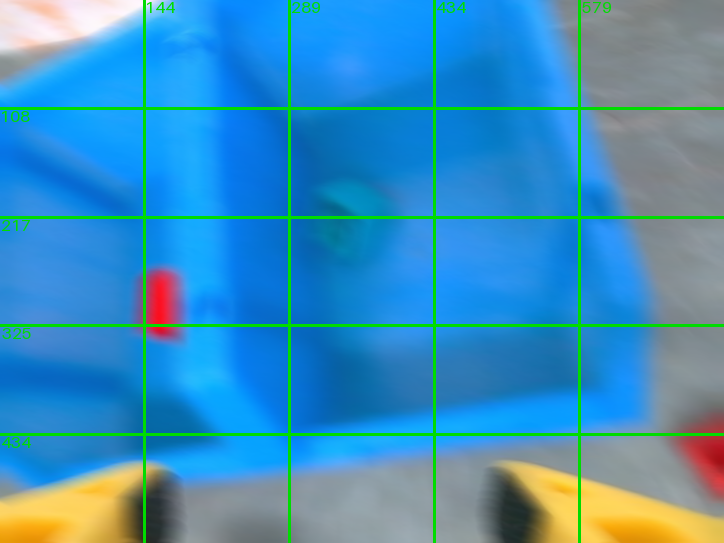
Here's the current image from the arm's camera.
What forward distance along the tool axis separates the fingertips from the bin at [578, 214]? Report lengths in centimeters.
9.0
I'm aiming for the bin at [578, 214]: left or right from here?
right
